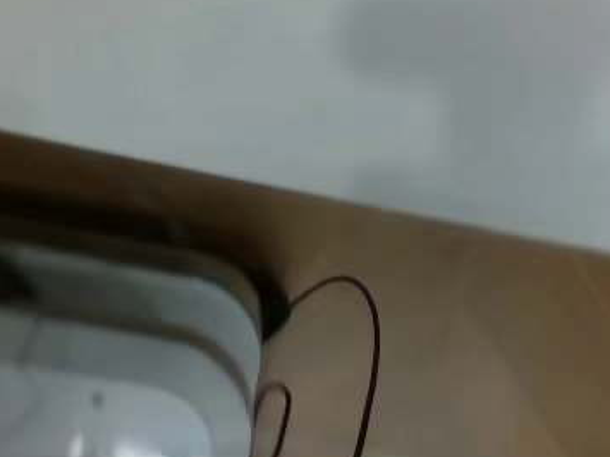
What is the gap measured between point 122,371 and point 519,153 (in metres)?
0.40

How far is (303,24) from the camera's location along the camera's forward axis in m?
0.39

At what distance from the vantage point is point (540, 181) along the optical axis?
39.9 centimetres

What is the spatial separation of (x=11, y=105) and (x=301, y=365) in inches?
28.94

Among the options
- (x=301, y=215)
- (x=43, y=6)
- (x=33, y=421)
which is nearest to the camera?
(x=43, y=6)

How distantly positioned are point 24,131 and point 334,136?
11.6 centimetres

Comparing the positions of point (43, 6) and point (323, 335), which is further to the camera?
point (323, 335)

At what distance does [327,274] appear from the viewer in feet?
3.51

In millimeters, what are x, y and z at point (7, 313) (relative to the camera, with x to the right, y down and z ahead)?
(-205, 59, 713)

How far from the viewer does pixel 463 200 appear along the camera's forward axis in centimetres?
40.1

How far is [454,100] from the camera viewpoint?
1.284ft

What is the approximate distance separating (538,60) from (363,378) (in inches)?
29.23

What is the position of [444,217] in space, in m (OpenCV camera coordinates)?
(0.053, -0.004, 0.404)

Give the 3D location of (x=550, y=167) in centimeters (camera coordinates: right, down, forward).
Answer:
(9.2, -2.3, 39.8)

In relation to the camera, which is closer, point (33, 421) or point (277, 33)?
point (277, 33)

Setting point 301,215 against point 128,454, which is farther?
point 301,215

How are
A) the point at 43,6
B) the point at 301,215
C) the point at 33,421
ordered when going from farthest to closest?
the point at 301,215 > the point at 33,421 > the point at 43,6

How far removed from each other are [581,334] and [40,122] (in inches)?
31.91

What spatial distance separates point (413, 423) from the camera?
1109 mm

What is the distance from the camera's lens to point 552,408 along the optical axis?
110.7 cm

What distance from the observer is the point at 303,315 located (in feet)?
3.54

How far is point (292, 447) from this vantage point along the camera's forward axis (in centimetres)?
111.4

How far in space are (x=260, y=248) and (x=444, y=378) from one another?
0.24m
